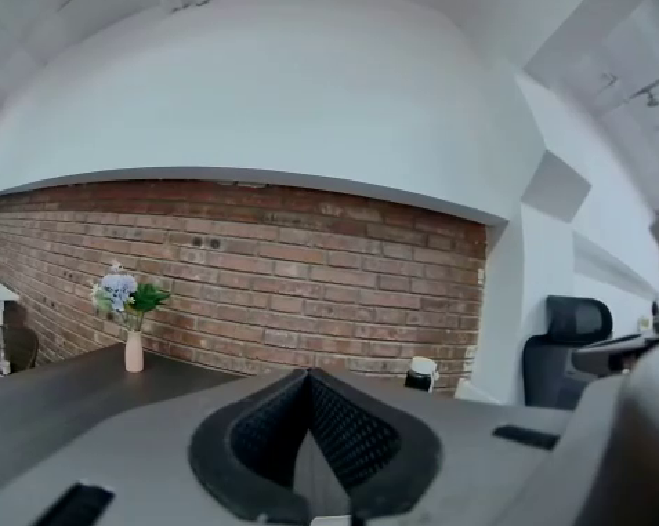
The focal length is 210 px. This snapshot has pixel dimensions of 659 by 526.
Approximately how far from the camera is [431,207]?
2.288 feet

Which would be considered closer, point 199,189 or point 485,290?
point 199,189

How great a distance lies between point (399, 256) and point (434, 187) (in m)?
0.263

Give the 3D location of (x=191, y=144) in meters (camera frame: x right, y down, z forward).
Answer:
(-0.452, -0.404, 0.547)

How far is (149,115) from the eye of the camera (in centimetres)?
53.4

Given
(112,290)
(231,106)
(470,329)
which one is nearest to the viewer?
(112,290)

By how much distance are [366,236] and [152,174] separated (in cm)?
83.4

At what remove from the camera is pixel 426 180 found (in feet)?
2.057

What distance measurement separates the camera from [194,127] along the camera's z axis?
552 mm

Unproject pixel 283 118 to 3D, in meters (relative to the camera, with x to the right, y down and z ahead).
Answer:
(-0.139, -0.479, 0.589)

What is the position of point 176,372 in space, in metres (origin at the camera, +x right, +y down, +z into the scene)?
(-0.484, 0.358, 0.516)

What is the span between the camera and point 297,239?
704mm

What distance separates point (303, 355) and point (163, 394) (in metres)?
0.442

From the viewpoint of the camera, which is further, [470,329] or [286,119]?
[470,329]

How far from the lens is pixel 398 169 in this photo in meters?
0.618

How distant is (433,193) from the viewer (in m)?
0.626

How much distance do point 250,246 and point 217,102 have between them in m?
0.549

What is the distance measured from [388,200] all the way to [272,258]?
0.446m

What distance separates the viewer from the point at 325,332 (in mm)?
686

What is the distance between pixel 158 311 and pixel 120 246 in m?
0.337

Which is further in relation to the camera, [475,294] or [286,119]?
[475,294]

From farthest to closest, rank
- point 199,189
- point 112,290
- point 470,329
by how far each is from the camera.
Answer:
point 470,329, point 199,189, point 112,290

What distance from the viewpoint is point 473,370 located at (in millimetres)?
736
